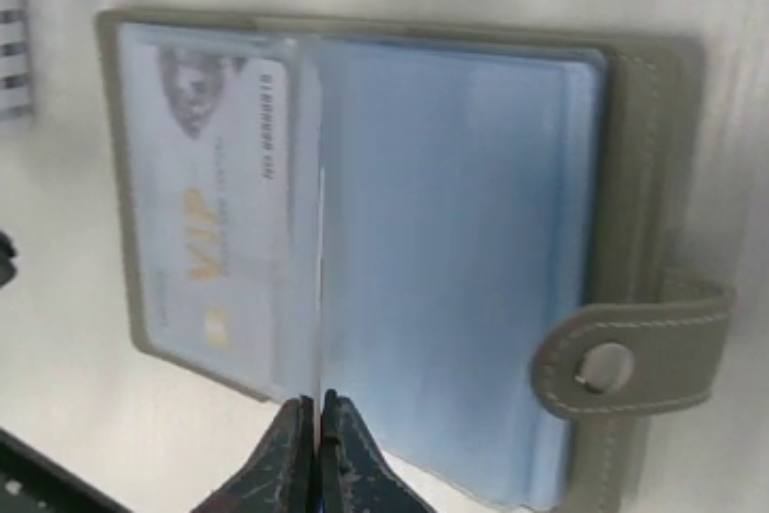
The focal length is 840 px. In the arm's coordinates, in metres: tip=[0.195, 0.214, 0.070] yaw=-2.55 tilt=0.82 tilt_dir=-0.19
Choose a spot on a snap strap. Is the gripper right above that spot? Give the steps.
Snap strap: pixel (624, 362)
Where the gripper would land: (454, 336)
Error right in the image ≈ 0.041 m
Error up in the image ≈ 0.010 m, ignoring height (the point only appears below the landing spot because of the viewpoint)
Image right, in the arm's axes = (cos(yaw), sin(yaw)) = (cos(-2.55), sin(-2.55)) = (-0.830, -0.558)
Image up, in the arm's axes = (-sin(yaw), cos(yaw)) = (0.558, -0.830)
Move = error right * image right + error up * image up = 0.041 * (-0.830, -0.558) + 0.010 * (0.558, -0.830) = (-0.028, -0.031) m
Target = tip + move = (0.195, 0.214) + (-0.028, -0.031) = (0.167, 0.183) m
Length of the move = sqrt((-0.028)^2 + (-0.031)^2) = 0.042 m
Lined up (within 0.02 m)? 0.042 >= 0.02, so no
